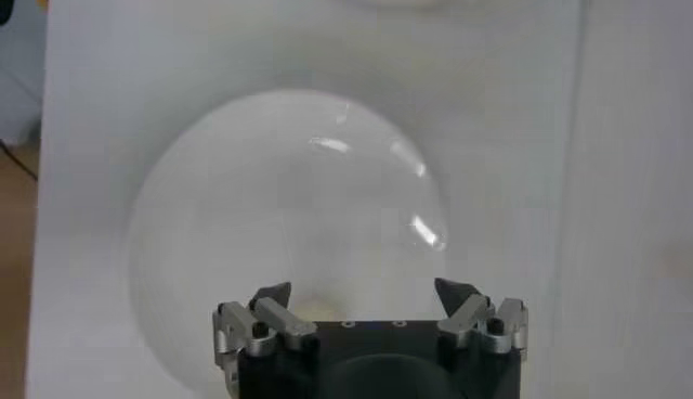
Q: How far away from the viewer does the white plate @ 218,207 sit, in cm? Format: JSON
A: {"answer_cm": 33.3}
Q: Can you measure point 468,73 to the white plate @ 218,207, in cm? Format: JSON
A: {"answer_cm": 32.3}
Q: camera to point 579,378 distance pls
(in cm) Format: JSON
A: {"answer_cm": 47.9}
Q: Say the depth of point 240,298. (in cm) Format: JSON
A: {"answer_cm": 34.4}
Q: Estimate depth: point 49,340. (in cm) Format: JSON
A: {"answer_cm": 29.6}
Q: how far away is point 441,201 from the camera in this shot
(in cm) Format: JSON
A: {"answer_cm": 39.9}
